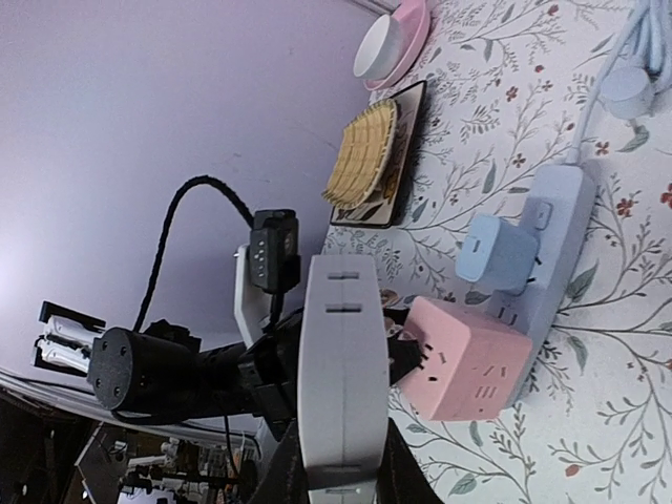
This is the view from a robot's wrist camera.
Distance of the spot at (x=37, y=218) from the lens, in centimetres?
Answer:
52.3 centimetres
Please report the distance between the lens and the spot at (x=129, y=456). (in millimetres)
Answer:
757 millimetres
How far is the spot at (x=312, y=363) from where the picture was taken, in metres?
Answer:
0.062 metres
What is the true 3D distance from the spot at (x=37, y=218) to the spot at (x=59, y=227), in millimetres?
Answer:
54 millimetres
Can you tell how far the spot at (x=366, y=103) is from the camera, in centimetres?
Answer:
72.0 centimetres
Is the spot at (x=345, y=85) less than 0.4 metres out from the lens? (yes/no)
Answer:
no
